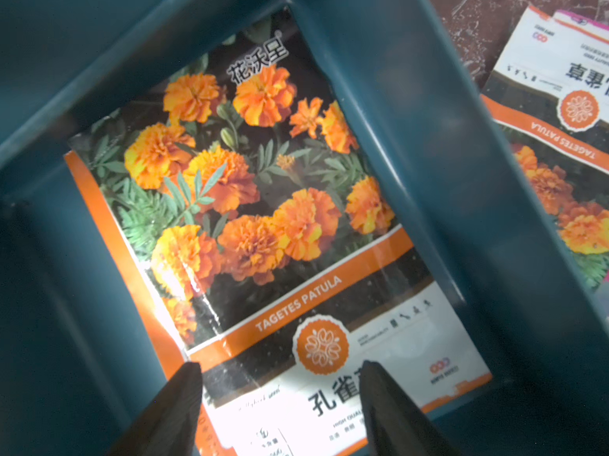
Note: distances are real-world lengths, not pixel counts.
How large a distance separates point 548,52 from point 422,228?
6.30 inches

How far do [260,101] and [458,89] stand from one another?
0.075m

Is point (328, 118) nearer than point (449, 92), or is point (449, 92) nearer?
point (449, 92)

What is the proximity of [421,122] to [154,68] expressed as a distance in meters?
0.113

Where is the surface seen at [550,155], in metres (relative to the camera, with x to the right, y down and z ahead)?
(0.156, -0.043, 0.185)

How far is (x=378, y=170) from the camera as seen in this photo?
0.123 meters

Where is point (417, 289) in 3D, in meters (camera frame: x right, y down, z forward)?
(0.048, 0.025, 0.120)

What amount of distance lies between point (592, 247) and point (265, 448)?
0.221 meters

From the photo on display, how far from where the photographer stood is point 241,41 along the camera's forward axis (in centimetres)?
11.4

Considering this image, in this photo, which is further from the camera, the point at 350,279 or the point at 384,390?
the point at 350,279

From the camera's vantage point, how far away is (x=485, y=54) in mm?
197

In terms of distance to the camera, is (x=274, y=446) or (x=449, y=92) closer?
(x=449, y=92)

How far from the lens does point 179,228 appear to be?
0.367ft

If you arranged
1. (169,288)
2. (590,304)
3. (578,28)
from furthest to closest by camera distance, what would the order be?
(578,28)
(169,288)
(590,304)

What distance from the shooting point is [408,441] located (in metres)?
0.069

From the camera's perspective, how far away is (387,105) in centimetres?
10.7

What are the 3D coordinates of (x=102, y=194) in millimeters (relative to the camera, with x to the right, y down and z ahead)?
(-94, -14, 113)

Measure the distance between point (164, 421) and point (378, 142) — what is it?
0.402 feet

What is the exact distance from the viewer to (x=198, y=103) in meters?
0.114

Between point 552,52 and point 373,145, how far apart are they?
16.1cm

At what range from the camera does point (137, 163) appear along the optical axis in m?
0.112

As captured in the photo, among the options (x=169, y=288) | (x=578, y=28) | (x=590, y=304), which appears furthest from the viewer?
(x=578, y=28)

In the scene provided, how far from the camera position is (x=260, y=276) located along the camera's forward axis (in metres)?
0.114
